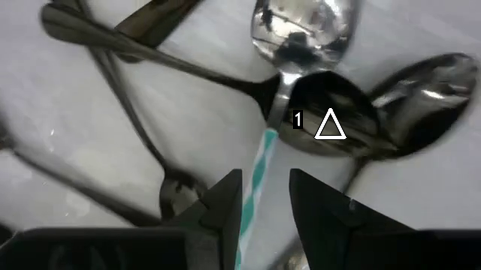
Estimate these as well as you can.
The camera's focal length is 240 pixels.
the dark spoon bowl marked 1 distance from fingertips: 0.04 m.
